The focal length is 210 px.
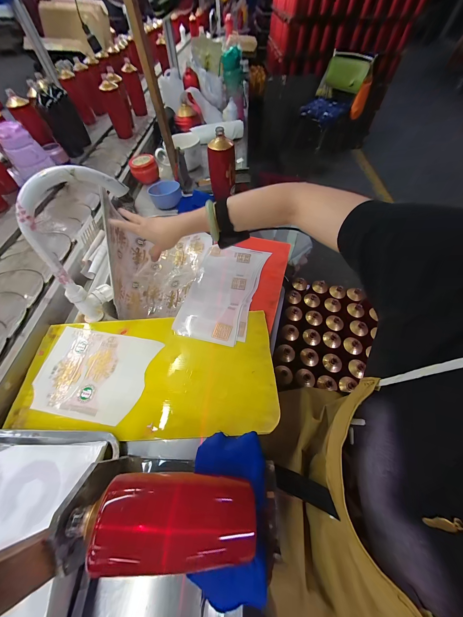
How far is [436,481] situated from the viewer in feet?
0.527

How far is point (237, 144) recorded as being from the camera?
973 mm

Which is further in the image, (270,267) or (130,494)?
(270,267)

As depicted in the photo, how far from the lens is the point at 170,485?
0.256m

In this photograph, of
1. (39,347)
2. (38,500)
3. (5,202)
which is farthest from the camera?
(5,202)

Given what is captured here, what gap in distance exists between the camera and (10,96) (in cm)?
75.5

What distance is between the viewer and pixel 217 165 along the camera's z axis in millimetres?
619

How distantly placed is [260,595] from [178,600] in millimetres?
117

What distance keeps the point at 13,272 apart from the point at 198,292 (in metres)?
0.518

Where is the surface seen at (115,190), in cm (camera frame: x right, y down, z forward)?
(-20.3, -20.6, 35.9)

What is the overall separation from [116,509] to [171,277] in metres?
0.548

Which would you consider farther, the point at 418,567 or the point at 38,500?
the point at 38,500

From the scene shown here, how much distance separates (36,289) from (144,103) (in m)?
1.207

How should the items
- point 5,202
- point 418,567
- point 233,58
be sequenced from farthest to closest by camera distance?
point 233,58 > point 5,202 > point 418,567

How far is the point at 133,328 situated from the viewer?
46.7 cm

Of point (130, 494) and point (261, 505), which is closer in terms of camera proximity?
point (130, 494)

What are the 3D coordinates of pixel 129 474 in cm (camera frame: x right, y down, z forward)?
(-12.9, 21.0, 25.9)

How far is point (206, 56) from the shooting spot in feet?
3.763

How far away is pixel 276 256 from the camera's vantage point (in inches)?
22.63

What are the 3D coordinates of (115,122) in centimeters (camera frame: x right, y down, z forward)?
(-54.4, -87.3, 96.6)

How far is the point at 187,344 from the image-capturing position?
0.441 m

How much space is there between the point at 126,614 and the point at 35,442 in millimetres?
282

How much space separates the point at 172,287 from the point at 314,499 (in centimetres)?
59.4
